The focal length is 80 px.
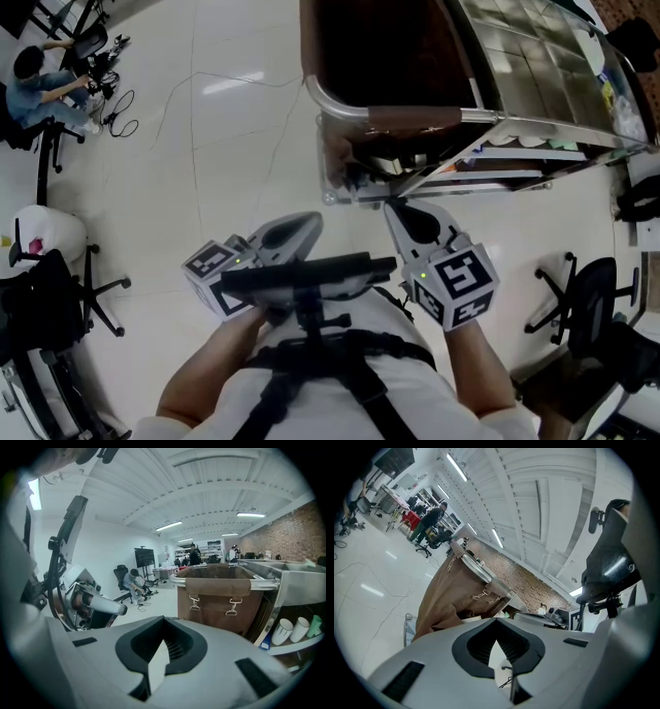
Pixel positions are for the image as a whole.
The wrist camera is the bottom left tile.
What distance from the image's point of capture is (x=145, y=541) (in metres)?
3.67

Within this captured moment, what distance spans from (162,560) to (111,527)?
3016mm

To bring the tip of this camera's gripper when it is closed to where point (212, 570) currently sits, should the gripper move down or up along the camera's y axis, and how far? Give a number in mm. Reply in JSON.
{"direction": "up", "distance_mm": 98}

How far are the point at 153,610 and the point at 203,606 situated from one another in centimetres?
193.0

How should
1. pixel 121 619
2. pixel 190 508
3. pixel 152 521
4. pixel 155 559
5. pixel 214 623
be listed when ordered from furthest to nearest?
pixel 155 559
pixel 152 521
pixel 190 508
pixel 121 619
pixel 214 623

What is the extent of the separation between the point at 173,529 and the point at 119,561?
336.2 centimetres

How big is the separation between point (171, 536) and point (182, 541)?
0.78m

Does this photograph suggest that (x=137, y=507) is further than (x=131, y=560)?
No

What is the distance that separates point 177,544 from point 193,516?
2.27 m

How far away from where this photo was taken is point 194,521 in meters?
3.07

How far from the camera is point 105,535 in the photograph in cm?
219.8

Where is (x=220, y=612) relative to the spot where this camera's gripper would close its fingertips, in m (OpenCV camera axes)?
(0.178, 0.052, 0.079)

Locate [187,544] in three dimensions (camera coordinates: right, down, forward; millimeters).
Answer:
(1604, -2084, 4607)

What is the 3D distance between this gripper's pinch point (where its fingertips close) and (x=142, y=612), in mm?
2105

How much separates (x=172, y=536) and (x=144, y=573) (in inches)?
118.85

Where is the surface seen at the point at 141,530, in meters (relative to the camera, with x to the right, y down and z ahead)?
(-1.090, -2.332, 3.467)

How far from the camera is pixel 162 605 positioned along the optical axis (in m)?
2.07

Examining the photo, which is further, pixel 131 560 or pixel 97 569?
pixel 131 560

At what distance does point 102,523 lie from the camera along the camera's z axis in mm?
2024

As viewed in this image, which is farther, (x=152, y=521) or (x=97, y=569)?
(x=152, y=521)

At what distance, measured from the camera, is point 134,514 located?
2.31 meters

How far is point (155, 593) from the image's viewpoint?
280.6 cm

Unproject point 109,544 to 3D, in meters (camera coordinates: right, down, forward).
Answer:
(-1.943, -1.151, 2.329)

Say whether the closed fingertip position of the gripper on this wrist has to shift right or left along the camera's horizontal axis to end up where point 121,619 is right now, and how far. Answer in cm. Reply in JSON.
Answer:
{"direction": "left", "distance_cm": 107.8}

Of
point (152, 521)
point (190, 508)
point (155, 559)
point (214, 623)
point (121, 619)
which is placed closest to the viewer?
point (214, 623)

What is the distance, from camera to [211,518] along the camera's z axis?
2.62m

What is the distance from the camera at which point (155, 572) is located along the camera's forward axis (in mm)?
4067
